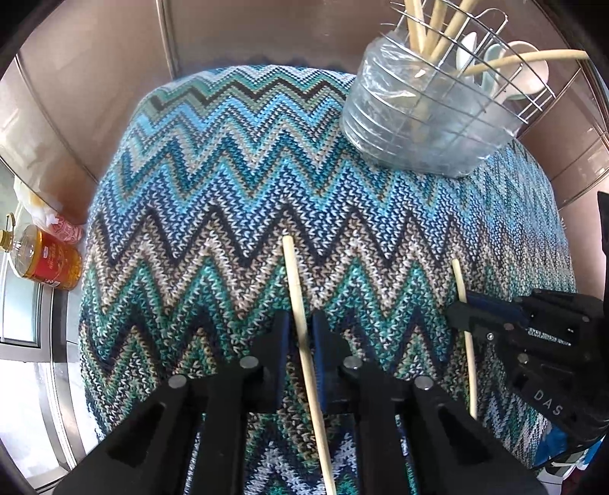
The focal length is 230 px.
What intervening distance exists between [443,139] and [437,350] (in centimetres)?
14.2

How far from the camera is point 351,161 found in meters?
0.157

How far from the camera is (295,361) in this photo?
11.3 centimetres

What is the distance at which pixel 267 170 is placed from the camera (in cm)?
14.4

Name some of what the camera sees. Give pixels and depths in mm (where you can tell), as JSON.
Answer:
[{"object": "zigzag cloth", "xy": [228, 190], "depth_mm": 136}, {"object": "wire basket", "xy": [438, 114]}]

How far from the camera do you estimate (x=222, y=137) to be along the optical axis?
0.491ft

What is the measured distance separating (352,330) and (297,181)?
9.6 cm

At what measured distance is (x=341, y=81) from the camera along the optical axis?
19.5 cm

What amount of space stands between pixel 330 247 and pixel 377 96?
0.321 ft

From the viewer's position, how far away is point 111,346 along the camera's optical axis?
0.094 m

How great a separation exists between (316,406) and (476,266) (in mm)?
151

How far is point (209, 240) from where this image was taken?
125 millimetres

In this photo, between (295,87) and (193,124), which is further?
(295,87)

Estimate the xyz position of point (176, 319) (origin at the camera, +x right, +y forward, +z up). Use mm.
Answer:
(-67, 109, -34)

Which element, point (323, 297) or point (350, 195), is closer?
point (323, 297)

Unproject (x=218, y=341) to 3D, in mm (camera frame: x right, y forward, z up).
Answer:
(-43, 110, -44)

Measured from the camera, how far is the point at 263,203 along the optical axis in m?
0.135

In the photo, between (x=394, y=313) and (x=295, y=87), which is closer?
(x=394, y=313)
